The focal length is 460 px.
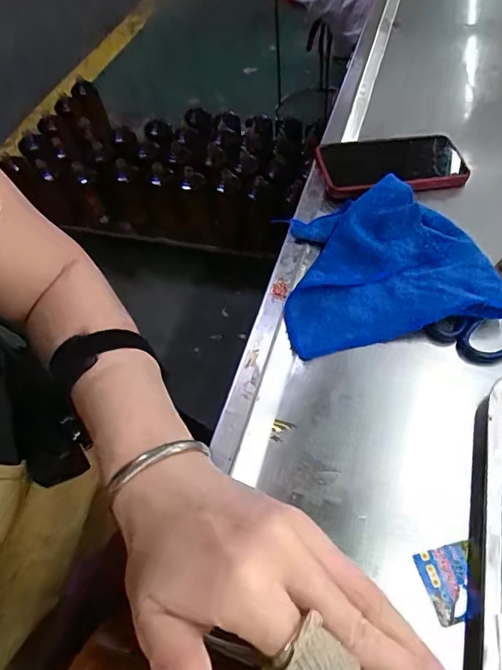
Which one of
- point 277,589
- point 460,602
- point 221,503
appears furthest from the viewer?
point 460,602

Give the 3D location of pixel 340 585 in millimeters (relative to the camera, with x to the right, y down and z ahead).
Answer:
(38, 104, 188)

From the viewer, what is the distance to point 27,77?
156.1 cm

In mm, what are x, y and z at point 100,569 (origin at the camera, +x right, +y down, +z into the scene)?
(-126, 198, 395)

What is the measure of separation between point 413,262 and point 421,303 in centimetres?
5.3

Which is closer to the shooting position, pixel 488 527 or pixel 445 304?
pixel 488 527

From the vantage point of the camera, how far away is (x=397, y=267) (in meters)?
0.441

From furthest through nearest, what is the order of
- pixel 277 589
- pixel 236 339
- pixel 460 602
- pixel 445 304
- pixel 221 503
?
pixel 236 339 → pixel 445 304 → pixel 460 602 → pixel 221 503 → pixel 277 589

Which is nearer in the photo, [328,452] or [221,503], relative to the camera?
[221,503]

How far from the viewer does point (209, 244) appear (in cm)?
130.3

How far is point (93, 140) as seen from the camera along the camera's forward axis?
1.357 meters

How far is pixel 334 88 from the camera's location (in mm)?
1758

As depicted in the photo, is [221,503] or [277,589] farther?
[221,503]

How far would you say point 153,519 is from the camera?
0.215 m

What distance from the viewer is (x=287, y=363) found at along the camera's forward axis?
15.89 inches

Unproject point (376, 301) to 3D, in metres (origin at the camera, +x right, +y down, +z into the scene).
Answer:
(0.117, -0.032, 0.422)

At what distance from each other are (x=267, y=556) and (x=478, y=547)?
0.682 feet

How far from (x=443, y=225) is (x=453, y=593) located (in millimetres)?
337

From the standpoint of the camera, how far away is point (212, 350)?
4.274 feet

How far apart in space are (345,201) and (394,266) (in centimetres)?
9.9

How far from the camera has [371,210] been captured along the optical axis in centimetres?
47.3

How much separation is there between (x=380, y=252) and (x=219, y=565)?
0.341 m

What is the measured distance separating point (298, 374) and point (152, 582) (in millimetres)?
232
